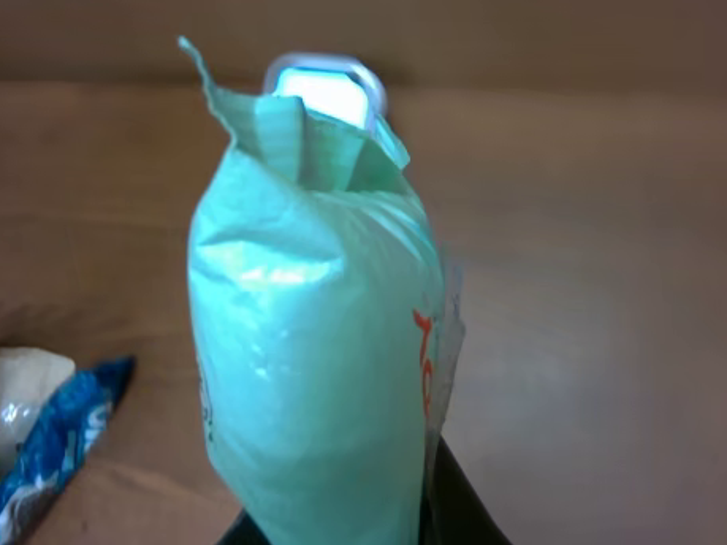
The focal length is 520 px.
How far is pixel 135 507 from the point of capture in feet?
1.326

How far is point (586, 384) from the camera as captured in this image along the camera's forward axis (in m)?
0.365

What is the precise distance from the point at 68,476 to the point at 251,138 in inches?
17.86

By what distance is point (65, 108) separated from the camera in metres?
0.571

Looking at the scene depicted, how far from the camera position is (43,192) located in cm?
53.6

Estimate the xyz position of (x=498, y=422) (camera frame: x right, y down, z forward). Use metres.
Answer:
(0.097, 0.108, 0.369)

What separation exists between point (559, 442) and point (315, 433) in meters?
0.348

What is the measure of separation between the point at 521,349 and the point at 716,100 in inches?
10.34

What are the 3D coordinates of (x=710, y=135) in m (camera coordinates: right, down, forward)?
(0.277, -0.109, 0.405)

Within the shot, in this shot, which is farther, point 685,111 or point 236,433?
point 685,111

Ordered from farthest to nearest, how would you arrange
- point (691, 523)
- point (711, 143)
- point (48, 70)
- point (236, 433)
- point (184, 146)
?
1. point (48, 70)
2. point (184, 146)
3. point (711, 143)
4. point (691, 523)
5. point (236, 433)

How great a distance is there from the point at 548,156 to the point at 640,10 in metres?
0.120

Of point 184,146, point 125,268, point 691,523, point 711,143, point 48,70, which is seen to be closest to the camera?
point 691,523

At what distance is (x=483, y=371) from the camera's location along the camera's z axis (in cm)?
38.3

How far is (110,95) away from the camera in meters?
0.563

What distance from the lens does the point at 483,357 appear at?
38.6 cm

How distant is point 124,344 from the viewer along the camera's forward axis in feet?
1.492

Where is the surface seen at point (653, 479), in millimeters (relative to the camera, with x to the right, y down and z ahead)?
(192, 137, 337)

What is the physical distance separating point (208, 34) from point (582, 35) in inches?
12.91

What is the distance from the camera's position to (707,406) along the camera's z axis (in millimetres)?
344

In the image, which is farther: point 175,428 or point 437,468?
point 175,428

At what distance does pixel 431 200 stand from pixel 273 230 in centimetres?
39.2
